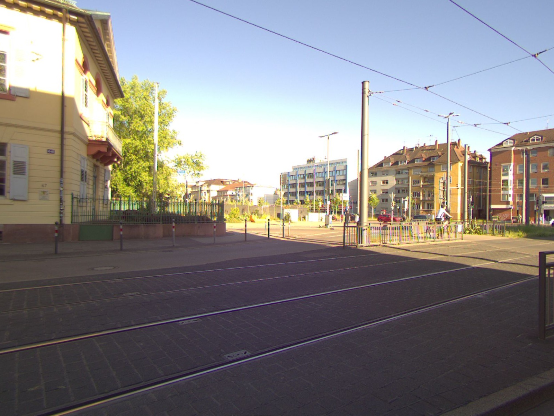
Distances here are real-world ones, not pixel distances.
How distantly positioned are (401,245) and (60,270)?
1137cm

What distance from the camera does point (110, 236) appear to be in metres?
14.6

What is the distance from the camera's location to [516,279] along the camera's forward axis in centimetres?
726

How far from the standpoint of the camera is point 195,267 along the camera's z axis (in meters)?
7.99

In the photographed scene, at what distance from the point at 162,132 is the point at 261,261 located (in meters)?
46.6

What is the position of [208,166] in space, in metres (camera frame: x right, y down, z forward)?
(-12.42, -7.14, 61.04)

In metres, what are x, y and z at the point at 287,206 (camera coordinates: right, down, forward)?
(1.61, -0.19, 55.72)

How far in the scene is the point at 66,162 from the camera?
535 inches

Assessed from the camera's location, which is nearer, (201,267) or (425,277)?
(425,277)

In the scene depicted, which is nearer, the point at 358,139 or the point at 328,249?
the point at 328,249

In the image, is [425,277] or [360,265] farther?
[360,265]

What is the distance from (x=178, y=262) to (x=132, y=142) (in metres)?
45.5

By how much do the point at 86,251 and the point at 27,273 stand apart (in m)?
3.80

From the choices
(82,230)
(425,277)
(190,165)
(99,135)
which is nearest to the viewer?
(425,277)

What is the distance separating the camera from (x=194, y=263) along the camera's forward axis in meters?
8.35

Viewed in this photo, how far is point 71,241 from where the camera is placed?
42.5ft

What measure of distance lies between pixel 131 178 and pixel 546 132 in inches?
3450

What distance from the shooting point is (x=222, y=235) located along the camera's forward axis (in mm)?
16991

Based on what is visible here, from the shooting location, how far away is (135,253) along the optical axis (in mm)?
10628

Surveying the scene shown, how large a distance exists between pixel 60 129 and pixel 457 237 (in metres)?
19.2

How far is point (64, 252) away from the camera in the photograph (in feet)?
34.3

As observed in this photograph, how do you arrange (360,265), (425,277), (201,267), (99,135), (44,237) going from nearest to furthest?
1. (425,277)
2. (201,267)
3. (360,265)
4. (44,237)
5. (99,135)

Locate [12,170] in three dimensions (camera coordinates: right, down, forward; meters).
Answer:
(-9.99, -1.35, 12.50)
